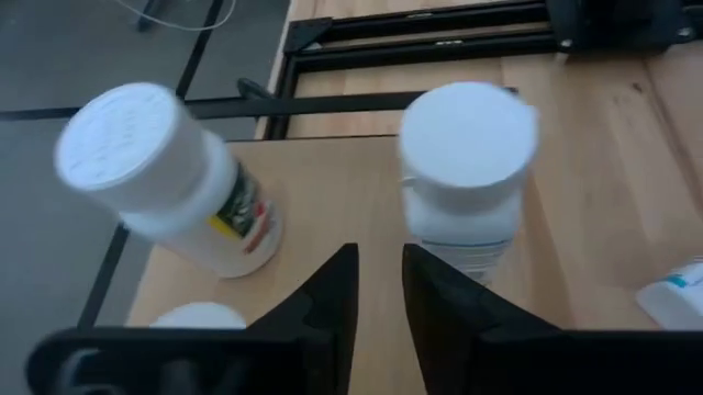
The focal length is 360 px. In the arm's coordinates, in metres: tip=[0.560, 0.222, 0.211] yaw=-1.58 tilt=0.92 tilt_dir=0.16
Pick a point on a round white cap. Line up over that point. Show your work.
Round white cap: at (469, 137)
Spot straight below the gripper: (425, 360)
Gap right in the picture ≈ 0.028 m
Gap up in the picture ≈ 0.026 m
Picture right, in the arm's axes = (cos(yaw), sin(yaw)) = (cos(-1.58), sin(-1.58)) = (-0.009, -1.000)
Picture up, in the arm's axes = (-sin(yaw), cos(yaw)) = (1.000, -0.009)
Move = gap right · picture right + gap up · picture up = 0.028 · (-0.009, -1.000) + 0.026 · (1.000, -0.009) = (0.026, -0.028) m
Target = tip + move = (0.560, 0.222) + (0.026, -0.028) = (0.586, 0.194) m
Length of the move = √(0.026² + (-0.028)²) = 0.038 m
Lined up before the move (within 0.02 m)? 0.038 ≥ 0.02, so no
